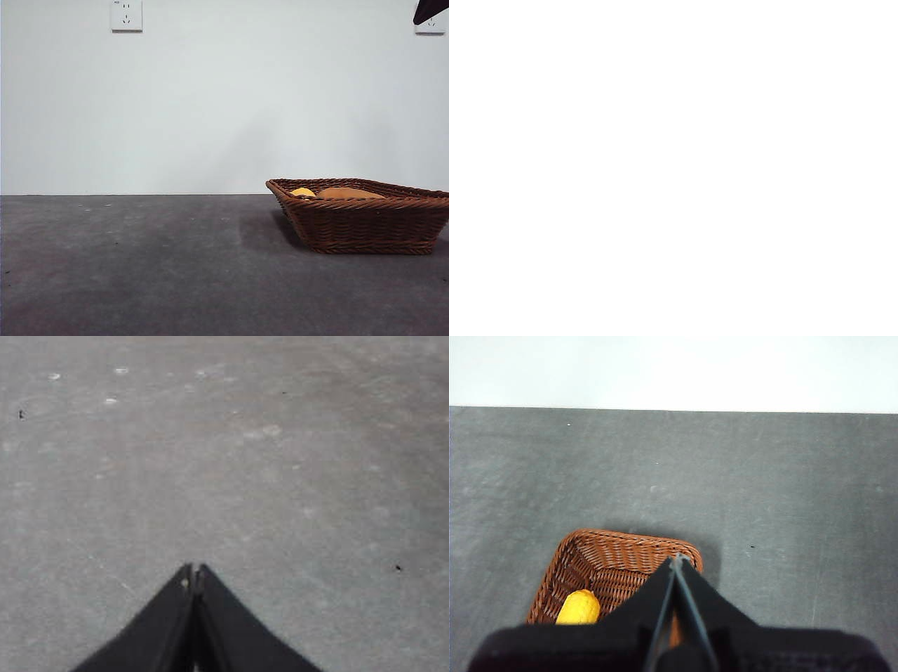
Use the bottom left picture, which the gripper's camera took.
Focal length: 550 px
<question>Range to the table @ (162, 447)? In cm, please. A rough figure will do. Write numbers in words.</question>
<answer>forty-two centimetres</answer>
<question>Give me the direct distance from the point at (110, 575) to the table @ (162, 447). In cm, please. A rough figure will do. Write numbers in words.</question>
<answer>fourteen centimetres</answer>
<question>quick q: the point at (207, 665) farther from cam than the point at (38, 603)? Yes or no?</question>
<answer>no</answer>
